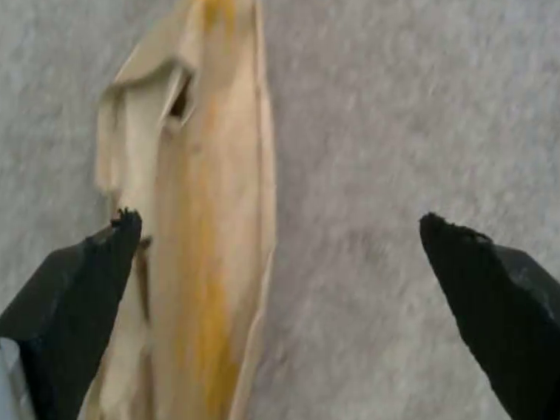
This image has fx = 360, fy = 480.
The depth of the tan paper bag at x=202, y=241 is 156 millimetres.
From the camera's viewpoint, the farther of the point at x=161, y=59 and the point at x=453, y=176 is the point at x=453, y=176.
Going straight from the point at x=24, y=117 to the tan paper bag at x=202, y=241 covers 109 millimetres.
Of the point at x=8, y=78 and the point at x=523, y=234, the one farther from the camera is the point at x=523, y=234.
